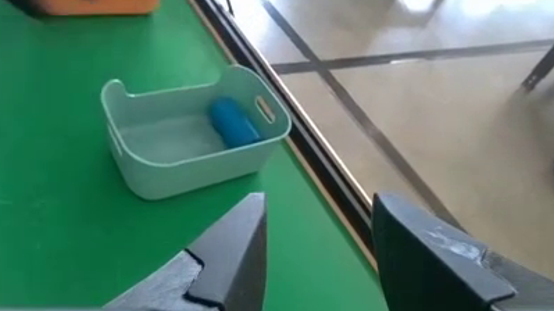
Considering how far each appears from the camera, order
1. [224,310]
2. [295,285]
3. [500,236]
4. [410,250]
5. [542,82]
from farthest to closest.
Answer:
[542,82]
[500,236]
[295,285]
[410,250]
[224,310]

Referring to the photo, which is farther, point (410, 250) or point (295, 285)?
point (295, 285)

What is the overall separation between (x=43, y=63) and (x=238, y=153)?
232 mm

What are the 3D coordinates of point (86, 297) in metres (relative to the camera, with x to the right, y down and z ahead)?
(-0.130, 0.097, 0.315)

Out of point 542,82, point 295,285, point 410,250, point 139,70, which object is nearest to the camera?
point 410,250

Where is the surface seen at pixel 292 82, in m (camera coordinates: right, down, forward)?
(0.069, -0.324, 1.990)

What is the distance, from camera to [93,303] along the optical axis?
0.314 meters

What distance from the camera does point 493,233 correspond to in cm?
173.4

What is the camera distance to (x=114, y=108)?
390 millimetres

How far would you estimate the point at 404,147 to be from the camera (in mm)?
1924

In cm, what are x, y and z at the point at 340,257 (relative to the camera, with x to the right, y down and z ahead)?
(5.7, 9.1, 40.5)

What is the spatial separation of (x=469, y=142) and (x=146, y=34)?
189.3 centimetres

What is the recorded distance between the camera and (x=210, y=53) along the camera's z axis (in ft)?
1.788

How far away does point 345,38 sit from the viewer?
2403 millimetres

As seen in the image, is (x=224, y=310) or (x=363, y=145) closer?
(x=224, y=310)

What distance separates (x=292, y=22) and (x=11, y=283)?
2.193m

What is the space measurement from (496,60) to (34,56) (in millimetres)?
2875

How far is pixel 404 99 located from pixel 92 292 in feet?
6.681

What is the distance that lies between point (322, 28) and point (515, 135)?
1.142 metres

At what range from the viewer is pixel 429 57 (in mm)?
2541

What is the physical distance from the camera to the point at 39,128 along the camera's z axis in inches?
15.62

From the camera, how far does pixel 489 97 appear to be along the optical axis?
2.436 m

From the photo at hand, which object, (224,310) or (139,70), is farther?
(139,70)
